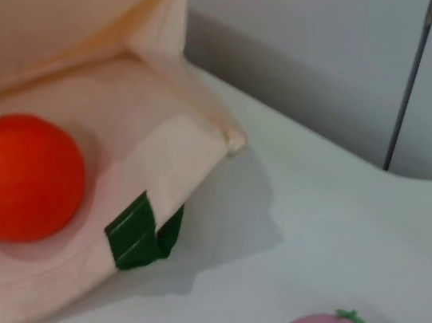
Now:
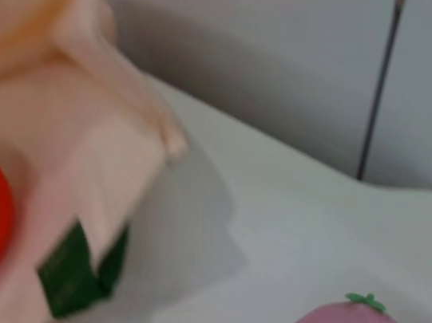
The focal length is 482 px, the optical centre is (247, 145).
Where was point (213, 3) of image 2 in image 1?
[264, 10]
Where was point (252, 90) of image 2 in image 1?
[294, 88]
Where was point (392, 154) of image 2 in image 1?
[417, 152]
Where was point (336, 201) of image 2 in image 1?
[363, 190]
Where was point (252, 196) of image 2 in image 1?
[290, 181]
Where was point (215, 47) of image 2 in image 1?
[263, 48]
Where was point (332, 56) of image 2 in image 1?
[367, 62]
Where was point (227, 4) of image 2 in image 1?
[277, 12]
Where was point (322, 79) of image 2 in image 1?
[357, 82]
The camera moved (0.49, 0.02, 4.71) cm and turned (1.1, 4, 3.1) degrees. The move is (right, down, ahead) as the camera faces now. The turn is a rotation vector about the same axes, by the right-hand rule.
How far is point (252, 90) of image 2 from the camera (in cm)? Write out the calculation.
In image 1: (294, 88)
Lens distortion: small
Corrected for the turn = (294, 88) rotated by (-1.1, -4, -3.1) degrees = (257, 96)
Shift in y = 96 - 90 = 6 px, too small to triangulate
Depth ≈ 36.4 cm
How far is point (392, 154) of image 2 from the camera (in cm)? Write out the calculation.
In image 1: (417, 152)
Lens distortion: small
Corrected for the turn = (417, 152) rotated by (-1.1, -4, -3.1) degrees = (380, 153)
Shift in x = 380 - 392 = -12 px
Pixels from centre = 380 - 247 = 133 px
Depth = (focal length * move right - pixels from centre * move ahead) / shift = (482 * 0.49 - 133 * 4.71) / (-12) = (236.18 - 626.43) / (-12) = -390.25 / (-12) = 32.5 cm
